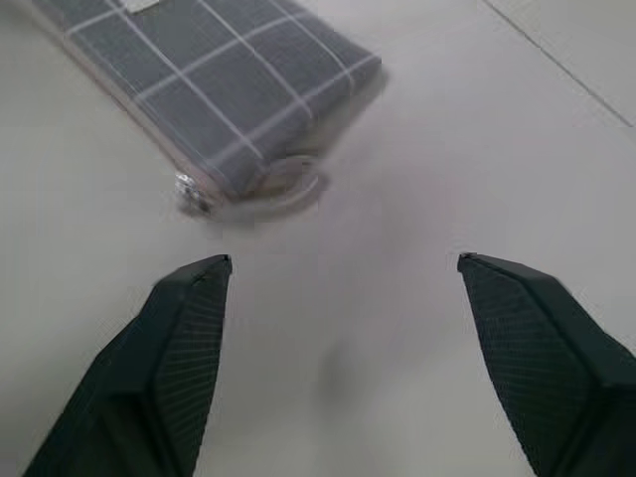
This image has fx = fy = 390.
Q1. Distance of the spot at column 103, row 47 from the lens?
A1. The depth is 7.3 in.

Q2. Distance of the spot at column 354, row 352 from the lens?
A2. The depth is 5.7 in.

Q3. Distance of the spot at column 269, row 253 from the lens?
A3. The depth is 6.3 in.

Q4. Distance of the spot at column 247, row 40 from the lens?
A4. The depth is 7.6 in.

